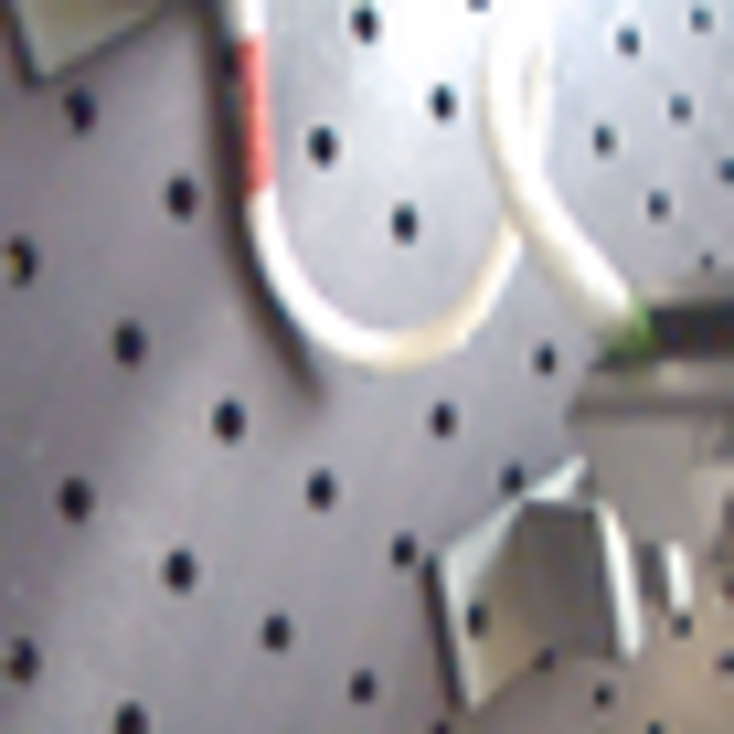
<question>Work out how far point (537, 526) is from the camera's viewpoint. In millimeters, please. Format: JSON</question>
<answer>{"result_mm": 261}</answer>
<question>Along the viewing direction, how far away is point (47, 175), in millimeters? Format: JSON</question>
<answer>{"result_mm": 200}</answer>
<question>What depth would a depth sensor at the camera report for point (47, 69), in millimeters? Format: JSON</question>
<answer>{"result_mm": 194}</answer>
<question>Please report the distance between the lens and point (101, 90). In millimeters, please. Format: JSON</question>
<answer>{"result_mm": 206}</answer>
